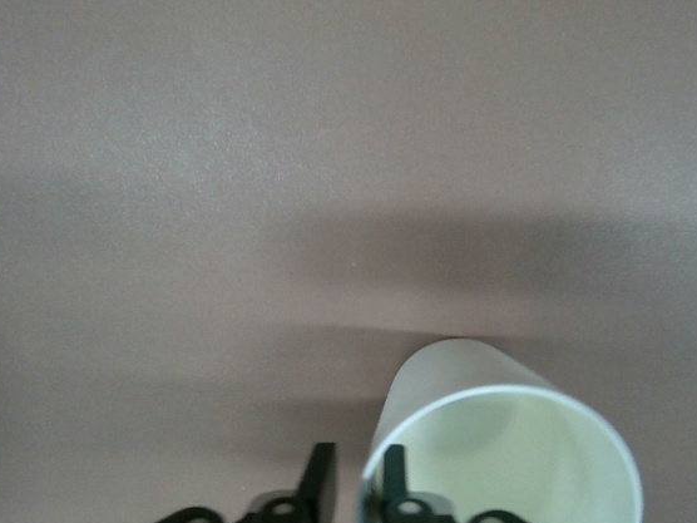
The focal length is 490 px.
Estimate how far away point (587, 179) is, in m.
0.192
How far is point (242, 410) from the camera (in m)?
0.207
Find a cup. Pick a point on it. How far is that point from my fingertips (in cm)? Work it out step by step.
Where the fingertips would meet: at (357, 490), depth ≈ 16.4 cm
Cup: at (493, 439), depth ≈ 21.1 cm
Ahead = object depth − fingertip depth = 21.1 − 16.4 = 4.7 cm
Right of the fingertips ≈ 5.6 cm
Down from the fingertips ≈ -0.4 cm
Total distance = √(ahead² + right² + down²) = √(4.7² + 5.6² + (-0.4)²) = 7.3 cm
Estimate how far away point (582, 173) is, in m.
0.191
